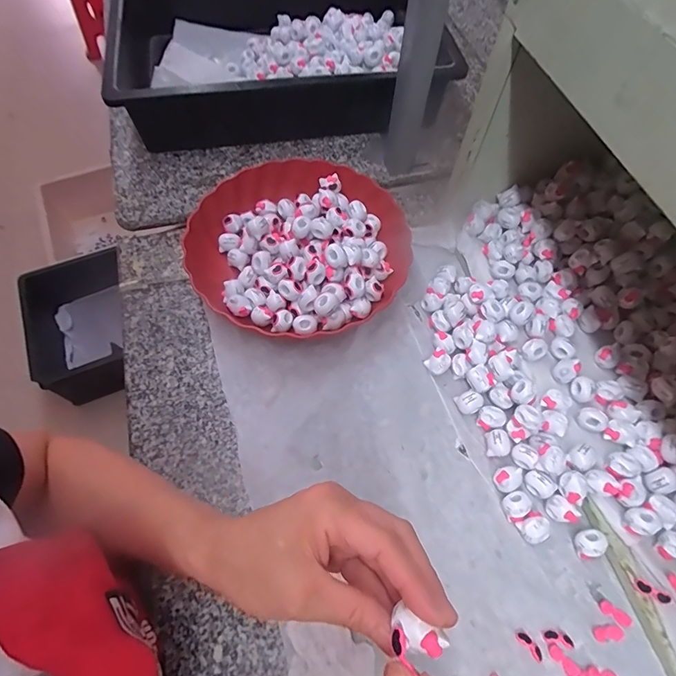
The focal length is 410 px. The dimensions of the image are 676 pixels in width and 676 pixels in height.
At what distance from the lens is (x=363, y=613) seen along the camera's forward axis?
8.23 inches

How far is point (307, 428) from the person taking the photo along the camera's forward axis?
402 mm

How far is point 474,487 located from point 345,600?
214 mm

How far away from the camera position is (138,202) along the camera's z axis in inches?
20.84

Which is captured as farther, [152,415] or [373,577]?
[152,415]

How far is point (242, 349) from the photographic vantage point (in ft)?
1.445

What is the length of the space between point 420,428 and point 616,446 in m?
0.181

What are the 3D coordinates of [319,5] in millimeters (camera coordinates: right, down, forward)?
(-31, -557, 688)

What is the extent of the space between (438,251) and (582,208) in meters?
0.162

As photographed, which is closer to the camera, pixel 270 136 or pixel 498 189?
pixel 498 189

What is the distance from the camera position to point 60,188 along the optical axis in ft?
4.733

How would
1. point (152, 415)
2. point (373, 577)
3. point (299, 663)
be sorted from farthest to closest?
point (152, 415)
point (299, 663)
point (373, 577)

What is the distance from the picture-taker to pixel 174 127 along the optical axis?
1.755 feet

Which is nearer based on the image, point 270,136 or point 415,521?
point 415,521

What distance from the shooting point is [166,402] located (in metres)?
0.417

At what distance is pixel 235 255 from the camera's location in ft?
1.568

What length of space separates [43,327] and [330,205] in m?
1.189

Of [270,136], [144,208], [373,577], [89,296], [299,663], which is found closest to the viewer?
[373,577]

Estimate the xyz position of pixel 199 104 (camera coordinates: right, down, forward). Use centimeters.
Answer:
(-16.9, -28.5, 50.1)

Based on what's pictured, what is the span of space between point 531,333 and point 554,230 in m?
0.119

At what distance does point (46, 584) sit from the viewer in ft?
0.647

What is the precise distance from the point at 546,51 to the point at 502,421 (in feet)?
1.006

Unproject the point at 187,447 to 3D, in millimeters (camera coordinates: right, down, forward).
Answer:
(-146, 106, 397)
